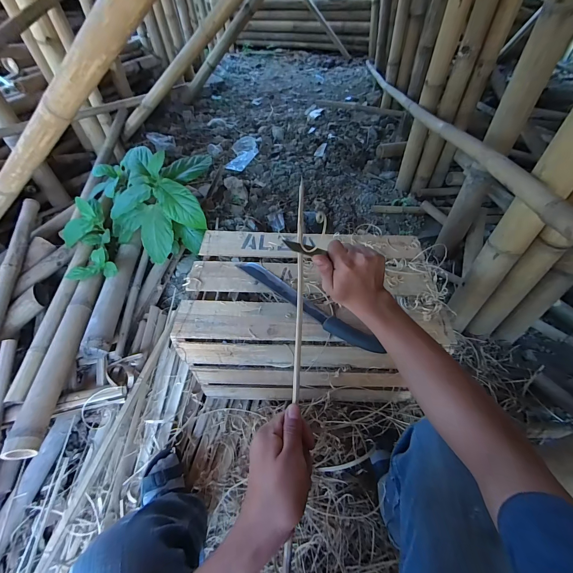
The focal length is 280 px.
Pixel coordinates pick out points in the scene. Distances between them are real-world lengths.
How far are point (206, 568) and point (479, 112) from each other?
104.14 inches

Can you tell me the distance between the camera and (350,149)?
1.77 m

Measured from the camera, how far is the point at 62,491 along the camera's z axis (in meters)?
0.70

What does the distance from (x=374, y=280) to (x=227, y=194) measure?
1310 mm

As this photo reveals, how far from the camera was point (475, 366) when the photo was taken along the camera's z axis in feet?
2.74

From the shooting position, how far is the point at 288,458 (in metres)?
0.27

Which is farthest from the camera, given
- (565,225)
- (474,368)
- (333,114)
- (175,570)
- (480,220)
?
(333,114)

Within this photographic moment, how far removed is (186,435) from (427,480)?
2.109 feet

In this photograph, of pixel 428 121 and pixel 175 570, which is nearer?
pixel 175 570

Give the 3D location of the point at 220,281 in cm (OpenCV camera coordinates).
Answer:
(-15.8, -1.1, 67.6)

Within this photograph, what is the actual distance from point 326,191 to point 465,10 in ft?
2.75

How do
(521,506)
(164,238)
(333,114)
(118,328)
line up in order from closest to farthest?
1. (521,506)
2. (118,328)
3. (164,238)
4. (333,114)

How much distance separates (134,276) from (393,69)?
7.258ft

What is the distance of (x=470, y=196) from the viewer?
1.06 metres

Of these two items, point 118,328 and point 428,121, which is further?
point 428,121

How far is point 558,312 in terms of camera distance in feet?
3.05

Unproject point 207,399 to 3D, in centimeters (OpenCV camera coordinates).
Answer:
(-23.9, 34.0, 85.7)

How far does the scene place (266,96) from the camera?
2.47 metres

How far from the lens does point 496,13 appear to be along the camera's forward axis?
103.8cm

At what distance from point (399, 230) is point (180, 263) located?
101.6 cm

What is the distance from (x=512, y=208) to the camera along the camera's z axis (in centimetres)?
66.0

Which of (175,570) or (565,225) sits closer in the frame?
(175,570)

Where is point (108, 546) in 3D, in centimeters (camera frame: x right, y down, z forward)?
(-19.0, 27.8, 30.4)
